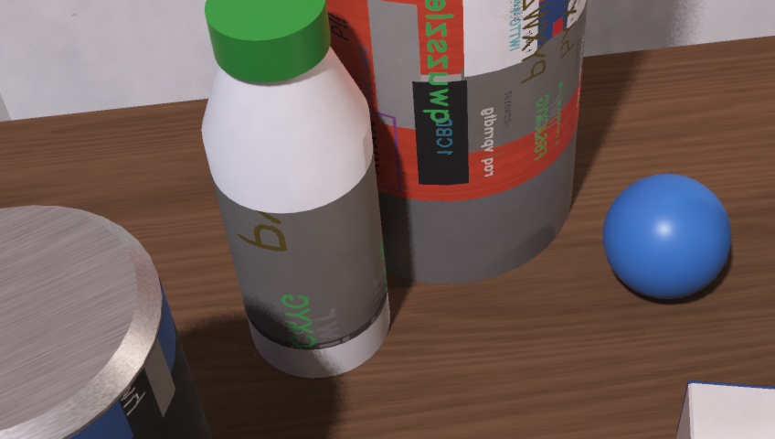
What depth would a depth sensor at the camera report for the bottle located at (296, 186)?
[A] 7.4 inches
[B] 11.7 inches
[B]
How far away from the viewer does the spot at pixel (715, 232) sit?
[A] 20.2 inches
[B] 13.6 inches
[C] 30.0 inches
[B]
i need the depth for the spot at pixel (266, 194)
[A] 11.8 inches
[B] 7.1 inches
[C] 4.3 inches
[A]
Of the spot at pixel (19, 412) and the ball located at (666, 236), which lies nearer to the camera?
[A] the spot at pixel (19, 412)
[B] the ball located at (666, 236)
[A]
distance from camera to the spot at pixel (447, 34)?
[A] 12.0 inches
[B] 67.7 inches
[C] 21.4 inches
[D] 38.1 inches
[A]
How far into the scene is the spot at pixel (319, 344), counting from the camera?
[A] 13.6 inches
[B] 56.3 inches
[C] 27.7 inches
[A]
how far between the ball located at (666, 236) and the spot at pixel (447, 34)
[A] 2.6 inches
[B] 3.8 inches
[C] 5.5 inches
[B]
